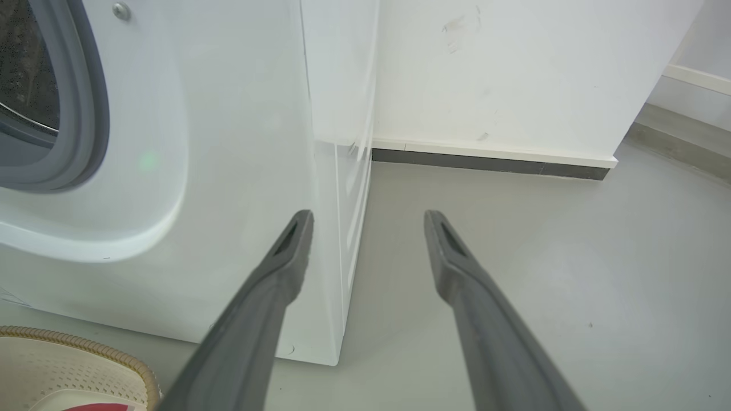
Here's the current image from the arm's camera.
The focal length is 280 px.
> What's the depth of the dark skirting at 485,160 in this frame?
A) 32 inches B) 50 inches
A) 32 inches
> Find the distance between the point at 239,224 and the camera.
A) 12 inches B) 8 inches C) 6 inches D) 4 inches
B) 8 inches
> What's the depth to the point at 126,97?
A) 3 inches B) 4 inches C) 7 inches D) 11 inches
C) 7 inches
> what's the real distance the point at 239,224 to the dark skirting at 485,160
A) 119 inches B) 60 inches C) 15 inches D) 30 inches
D) 30 inches
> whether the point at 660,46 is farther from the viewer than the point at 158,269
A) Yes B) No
A) Yes
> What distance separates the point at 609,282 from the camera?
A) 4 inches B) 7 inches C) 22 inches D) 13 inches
C) 22 inches
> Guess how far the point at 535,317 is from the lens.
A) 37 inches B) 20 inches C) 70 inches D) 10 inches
B) 20 inches
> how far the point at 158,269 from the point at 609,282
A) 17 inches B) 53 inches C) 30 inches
C) 30 inches
